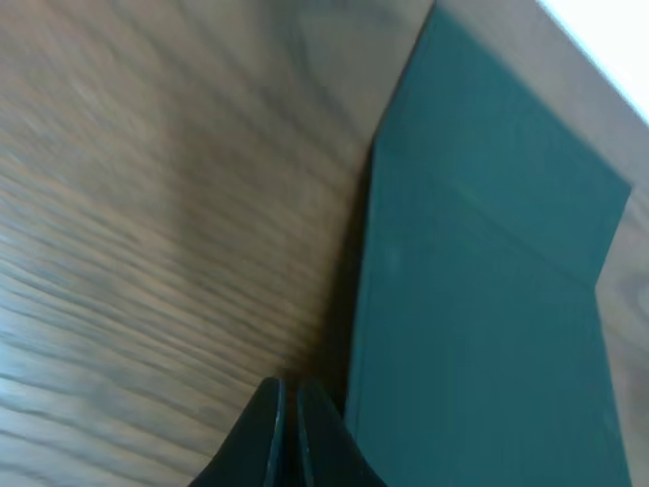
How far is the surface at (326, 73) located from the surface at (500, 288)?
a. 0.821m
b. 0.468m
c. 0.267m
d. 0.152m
d
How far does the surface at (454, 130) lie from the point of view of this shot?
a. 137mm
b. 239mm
b
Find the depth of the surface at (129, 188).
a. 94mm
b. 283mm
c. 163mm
c
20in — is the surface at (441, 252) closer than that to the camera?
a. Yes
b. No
a
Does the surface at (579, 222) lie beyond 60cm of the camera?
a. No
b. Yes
a
